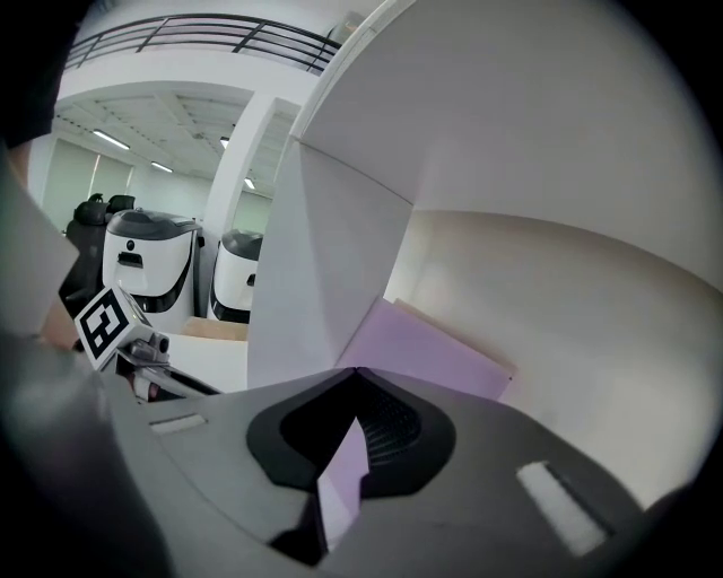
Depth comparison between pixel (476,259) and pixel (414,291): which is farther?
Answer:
pixel (414,291)
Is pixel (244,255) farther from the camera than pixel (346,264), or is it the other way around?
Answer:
pixel (244,255)
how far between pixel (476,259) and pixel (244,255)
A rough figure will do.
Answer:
95 cm
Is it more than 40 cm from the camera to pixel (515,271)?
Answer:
nope
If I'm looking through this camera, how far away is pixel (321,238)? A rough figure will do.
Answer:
23 cm
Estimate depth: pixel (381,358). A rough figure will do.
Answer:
26 cm
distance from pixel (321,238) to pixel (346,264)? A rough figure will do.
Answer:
6 cm
